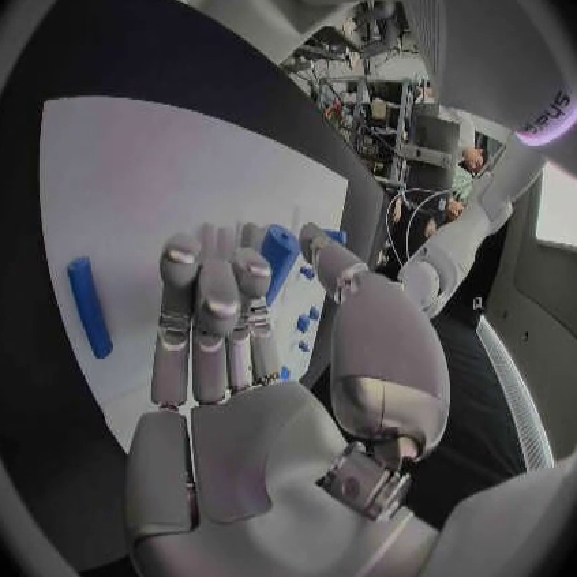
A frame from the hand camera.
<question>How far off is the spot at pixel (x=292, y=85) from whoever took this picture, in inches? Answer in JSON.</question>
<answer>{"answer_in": 5.4}</answer>
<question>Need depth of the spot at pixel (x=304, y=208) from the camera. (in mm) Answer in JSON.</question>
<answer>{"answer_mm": 223}</answer>
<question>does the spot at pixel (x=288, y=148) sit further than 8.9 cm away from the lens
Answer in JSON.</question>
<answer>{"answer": true}</answer>
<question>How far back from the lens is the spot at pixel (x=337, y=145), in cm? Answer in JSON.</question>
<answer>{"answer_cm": 23.8}</answer>
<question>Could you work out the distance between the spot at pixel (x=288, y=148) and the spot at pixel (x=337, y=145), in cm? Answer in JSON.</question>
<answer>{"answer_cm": 11.7}</answer>
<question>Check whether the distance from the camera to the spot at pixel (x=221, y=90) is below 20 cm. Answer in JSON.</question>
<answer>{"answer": true}</answer>
